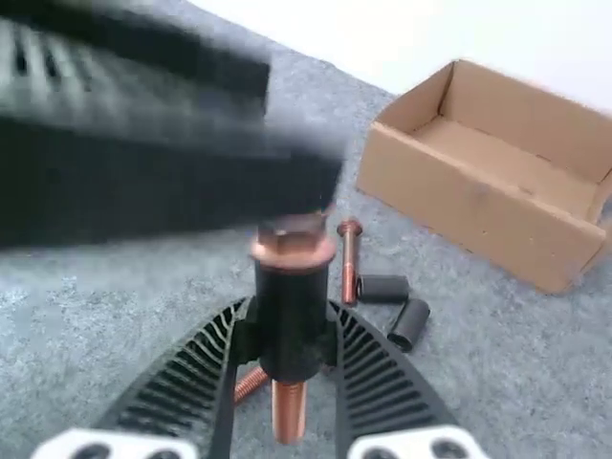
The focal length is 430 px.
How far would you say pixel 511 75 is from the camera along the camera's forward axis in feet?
1.45

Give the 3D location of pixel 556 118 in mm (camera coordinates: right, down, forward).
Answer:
(242, -112, 435)

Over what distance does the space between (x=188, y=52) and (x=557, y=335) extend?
1.039 feet

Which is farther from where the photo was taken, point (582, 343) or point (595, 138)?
point (595, 138)

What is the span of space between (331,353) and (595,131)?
16.79 inches

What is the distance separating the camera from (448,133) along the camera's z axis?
1.555 ft

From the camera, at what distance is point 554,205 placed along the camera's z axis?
411 millimetres

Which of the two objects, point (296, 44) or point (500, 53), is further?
point (296, 44)

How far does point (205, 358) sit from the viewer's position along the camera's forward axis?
0.326ft

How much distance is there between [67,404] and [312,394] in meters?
0.14

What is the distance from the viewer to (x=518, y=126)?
1.507 feet

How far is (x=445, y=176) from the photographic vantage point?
0.33 meters

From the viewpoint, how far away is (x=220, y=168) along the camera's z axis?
0.07 m

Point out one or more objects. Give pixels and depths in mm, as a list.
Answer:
- bolt (292, 249): 104 mm
- sleeve (290, 338): 115 mm

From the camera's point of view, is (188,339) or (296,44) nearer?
(188,339)

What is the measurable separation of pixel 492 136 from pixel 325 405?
0.36m

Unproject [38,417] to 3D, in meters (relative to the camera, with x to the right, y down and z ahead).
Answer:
(-0.149, 0.101, 0.232)

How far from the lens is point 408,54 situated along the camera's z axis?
0.50 meters
